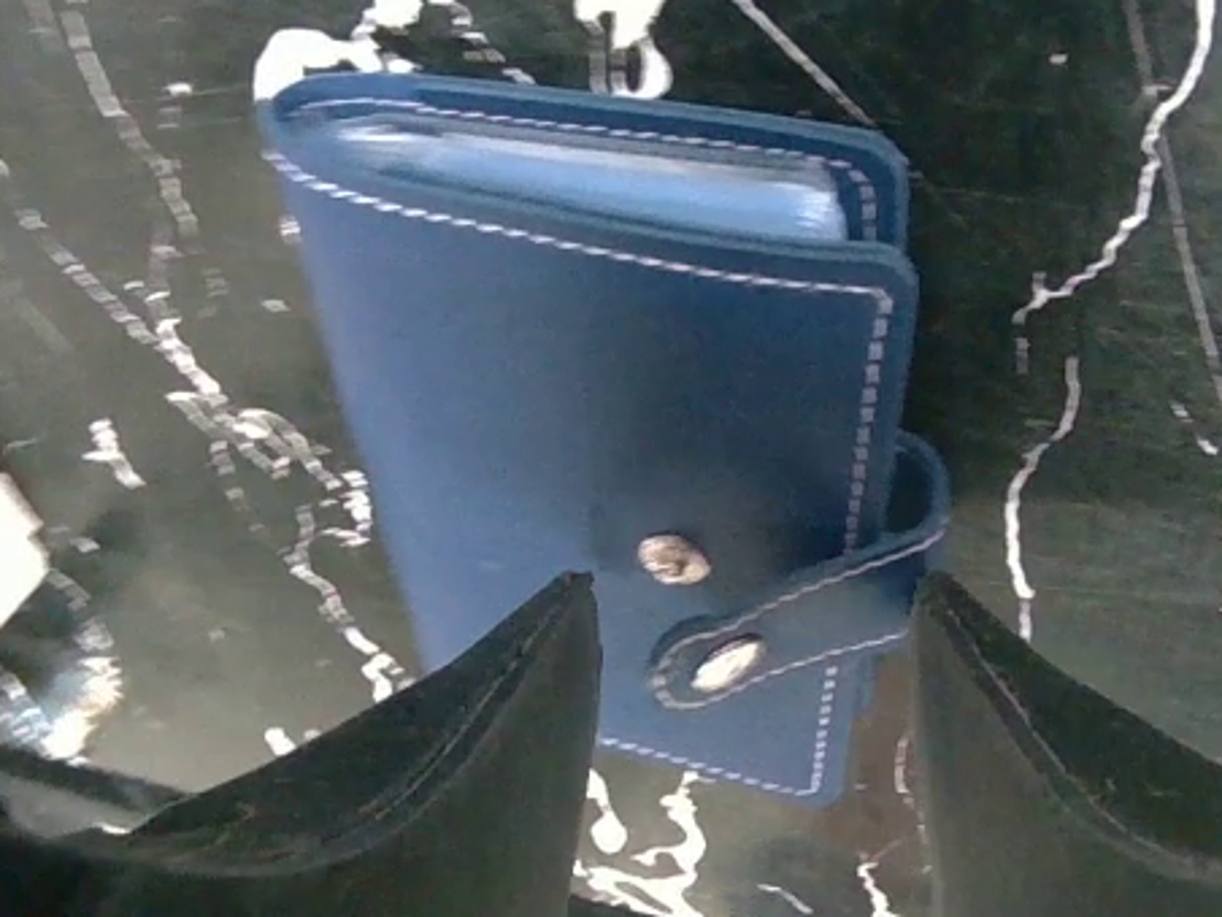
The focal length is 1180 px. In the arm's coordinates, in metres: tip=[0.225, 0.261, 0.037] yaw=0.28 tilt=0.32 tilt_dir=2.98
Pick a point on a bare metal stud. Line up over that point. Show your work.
Bare metal stud: at (671, 561)
Where the gripper would land: (749, 595)
Gap right in the image ≈ -0.011 m
Gap up in the image ≈ 0.002 m
Image right, in the arm's axes = (cos(yaw), sin(yaw)) = (cos(0.28), sin(0.28)) = (0.961, 0.276)
Image up, in the arm's axes = (-sin(yaw), cos(yaw)) = (-0.276, 0.961)
Move = gap right · image right + gap up · image up = -0.011 · (0.961, 0.276) + 0.002 · (-0.276, 0.961) = (-0.011, -0.001) m
Target = tip + move = (0.225, 0.261) + (-0.011, -0.001) = (0.214, 0.260) m
Length of the move = √((-0.011)² + (-0.001)²) = 0.011 m
Lined up already (within 0.02 m)? 0.011 < 0.02, so yes
